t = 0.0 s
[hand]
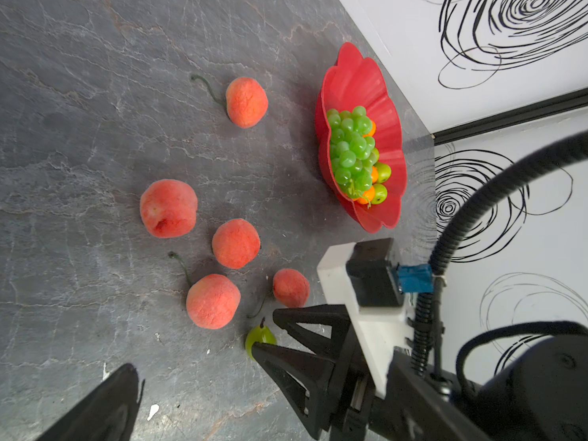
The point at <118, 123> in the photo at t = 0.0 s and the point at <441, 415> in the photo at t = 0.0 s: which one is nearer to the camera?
point at <441, 415> in the photo at t = 0.0 s
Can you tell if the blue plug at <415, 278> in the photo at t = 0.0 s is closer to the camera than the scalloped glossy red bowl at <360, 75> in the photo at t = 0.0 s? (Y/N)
Y
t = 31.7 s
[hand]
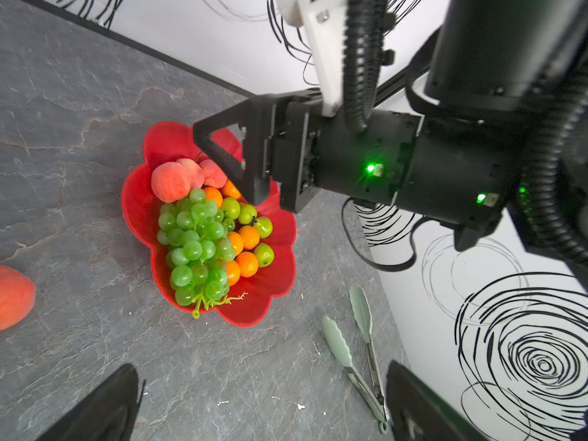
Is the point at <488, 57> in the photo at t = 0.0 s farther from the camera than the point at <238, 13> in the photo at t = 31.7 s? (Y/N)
Y
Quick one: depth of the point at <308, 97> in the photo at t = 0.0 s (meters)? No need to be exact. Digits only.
0.38
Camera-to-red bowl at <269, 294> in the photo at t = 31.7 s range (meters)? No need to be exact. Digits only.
0.34
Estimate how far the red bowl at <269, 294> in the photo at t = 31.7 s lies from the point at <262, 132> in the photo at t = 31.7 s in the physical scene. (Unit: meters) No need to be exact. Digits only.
0.23
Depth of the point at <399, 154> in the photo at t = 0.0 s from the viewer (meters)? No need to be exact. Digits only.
0.49
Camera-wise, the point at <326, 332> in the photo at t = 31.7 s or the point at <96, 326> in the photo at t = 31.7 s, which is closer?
point at <96, 326> in the photo at t = 31.7 s
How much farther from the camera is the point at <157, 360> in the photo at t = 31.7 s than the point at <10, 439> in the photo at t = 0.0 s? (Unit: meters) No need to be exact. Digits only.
0.12
